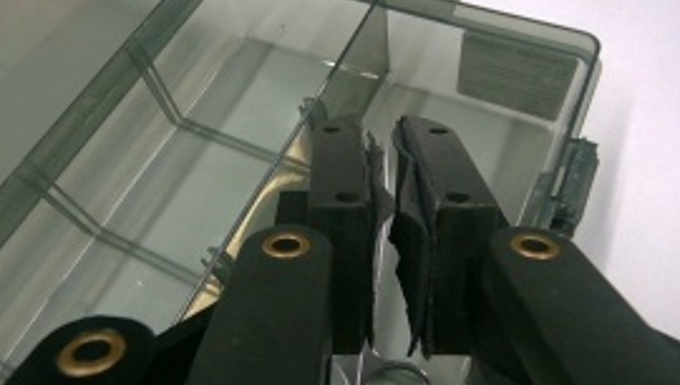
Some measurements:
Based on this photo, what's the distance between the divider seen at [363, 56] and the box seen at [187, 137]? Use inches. Estimated: 2.8 inches.
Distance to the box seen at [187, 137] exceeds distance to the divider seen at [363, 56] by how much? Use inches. I'd say 1.1 inches.
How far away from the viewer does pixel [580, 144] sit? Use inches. Close to 5.4 inches.
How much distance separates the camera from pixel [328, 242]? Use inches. Around 3.1 inches.
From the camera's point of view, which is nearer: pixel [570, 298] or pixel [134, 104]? Pixel [570, 298].
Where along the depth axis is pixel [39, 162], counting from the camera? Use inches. That's 6.2 inches.
